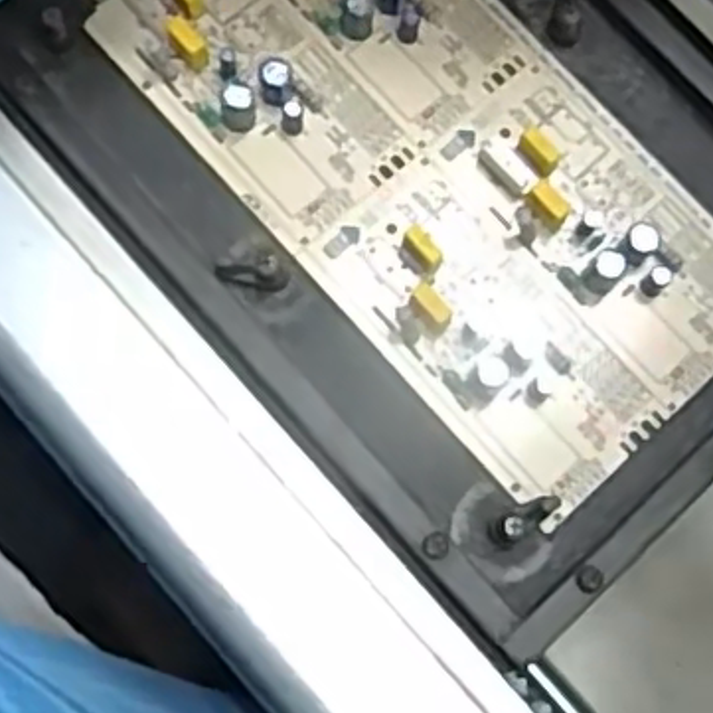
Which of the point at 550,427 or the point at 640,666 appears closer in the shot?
the point at 550,427

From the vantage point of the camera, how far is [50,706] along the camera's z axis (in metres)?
0.463

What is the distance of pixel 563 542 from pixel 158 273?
138mm

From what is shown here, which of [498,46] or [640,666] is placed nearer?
[498,46]

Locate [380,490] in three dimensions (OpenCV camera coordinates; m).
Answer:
(0.007, 0.036, 0.305)

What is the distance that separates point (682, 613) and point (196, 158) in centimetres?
23.9

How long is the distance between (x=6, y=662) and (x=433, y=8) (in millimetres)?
311

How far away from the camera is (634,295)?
1.078 ft

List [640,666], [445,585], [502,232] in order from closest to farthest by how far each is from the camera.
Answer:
1. [445,585]
2. [502,232]
3. [640,666]

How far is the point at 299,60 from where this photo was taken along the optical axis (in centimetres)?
34.0

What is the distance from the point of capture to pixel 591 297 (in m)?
0.329

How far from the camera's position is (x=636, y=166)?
33.6cm

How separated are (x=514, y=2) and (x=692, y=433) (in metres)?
0.147

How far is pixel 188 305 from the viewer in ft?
1.047

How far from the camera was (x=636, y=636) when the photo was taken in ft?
1.311

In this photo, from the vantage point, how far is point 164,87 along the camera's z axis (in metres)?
0.337

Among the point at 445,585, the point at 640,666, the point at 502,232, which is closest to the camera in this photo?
the point at 445,585

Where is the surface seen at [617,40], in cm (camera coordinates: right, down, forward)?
(8.2, -10.0, 34.4)

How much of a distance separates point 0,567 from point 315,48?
1.032ft

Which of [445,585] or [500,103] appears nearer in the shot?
[445,585]

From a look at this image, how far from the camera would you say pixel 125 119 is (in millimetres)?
339

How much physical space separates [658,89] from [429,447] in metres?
0.134

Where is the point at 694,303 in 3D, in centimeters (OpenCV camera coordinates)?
(10.1, -1.6, 32.9)
